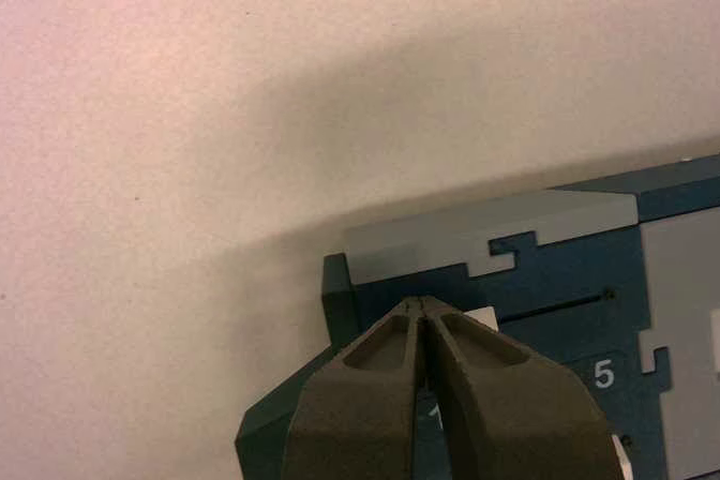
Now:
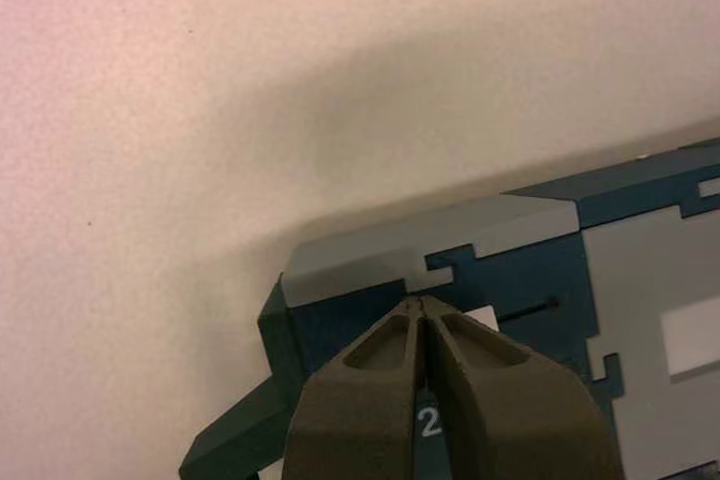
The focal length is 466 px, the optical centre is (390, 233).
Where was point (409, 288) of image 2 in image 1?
[471, 273]
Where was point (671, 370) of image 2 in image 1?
[718, 367]
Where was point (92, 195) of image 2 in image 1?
[141, 170]
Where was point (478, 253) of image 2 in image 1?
[539, 241]
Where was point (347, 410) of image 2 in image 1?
on the gripper
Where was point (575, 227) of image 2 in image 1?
[635, 220]
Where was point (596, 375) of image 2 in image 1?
[645, 368]
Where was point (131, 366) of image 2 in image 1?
[169, 343]
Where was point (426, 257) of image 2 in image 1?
[490, 242]
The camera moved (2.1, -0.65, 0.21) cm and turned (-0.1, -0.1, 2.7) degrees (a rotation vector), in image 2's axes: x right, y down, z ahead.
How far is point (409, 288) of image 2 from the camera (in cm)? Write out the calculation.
Match in image 1: (471, 273)
Lens distortion: small
With the camera's turn undone = (471, 273) rotated by (0.1, 0.1, -2.7) degrees = (474, 268)
Disparity in x = 474 - 409 = 65 px
Pixels from centre = 474 - 390 = 84 px
Depth = (focal length * move right - pixels from centre * move ahead) / disparity = (466 * 2.1 - 84 * 0.21) / 65 = (978.6 - 17.64) / 65 = 960.96 / 65 = 14.8 cm
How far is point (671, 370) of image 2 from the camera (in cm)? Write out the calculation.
Match in image 1: (718, 367)
Lens distortion: small
With the camera's turn undone = (718, 367) rotated by (0.1, 0.1, -2.7) degrees = (725, 351)
Disparity in x = 725 - 671 = 54 px
Pixels from centre = 725 - 390 = 335 px
Depth = (focal length * move right - pixels from centre * move ahead) / disparity = (466 * 2.1 - 335 * 0.21) / 54 = (978.6 - 70.35) / 54 = 908.25 / 54 = 16.8 cm
